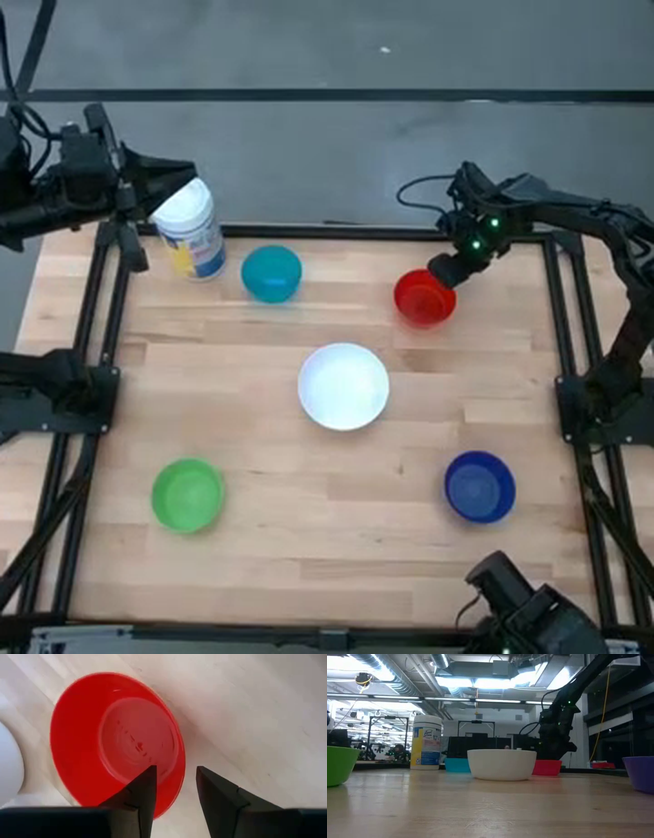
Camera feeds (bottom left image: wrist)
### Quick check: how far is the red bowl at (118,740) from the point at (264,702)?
It's about 0.131 metres.

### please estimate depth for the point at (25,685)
0.201 metres.

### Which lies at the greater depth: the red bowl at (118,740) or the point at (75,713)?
The red bowl at (118,740), it's more distant.

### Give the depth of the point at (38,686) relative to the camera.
Close to 0.195 metres.

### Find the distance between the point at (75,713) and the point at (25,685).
About 0.121 metres, straight-line.

